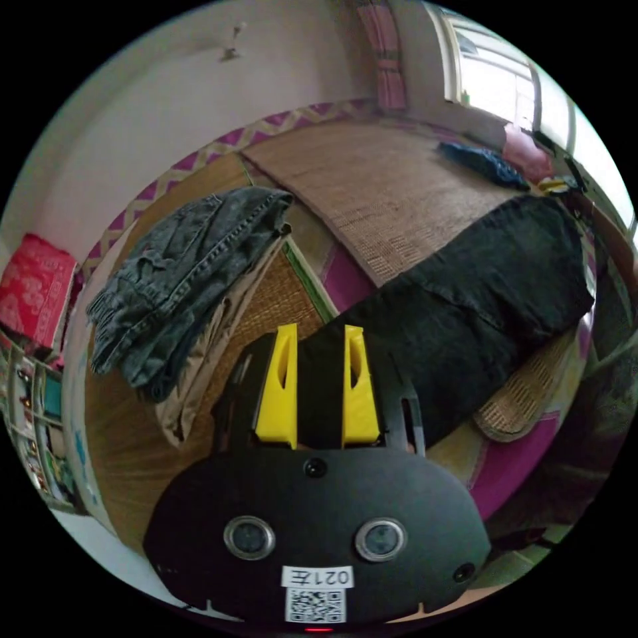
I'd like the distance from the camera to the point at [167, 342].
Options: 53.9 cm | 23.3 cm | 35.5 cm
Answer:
23.3 cm
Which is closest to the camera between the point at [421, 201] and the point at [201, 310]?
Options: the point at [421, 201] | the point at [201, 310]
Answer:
the point at [201, 310]
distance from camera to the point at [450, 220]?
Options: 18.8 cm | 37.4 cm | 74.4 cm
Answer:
37.4 cm
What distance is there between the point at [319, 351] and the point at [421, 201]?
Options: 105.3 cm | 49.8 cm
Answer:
49.8 cm
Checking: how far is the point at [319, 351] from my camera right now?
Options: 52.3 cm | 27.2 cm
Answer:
27.2 cm
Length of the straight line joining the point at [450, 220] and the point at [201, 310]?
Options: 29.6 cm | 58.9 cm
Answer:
58.9 cm
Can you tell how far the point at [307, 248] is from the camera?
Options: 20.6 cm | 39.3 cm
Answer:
39.3 cm
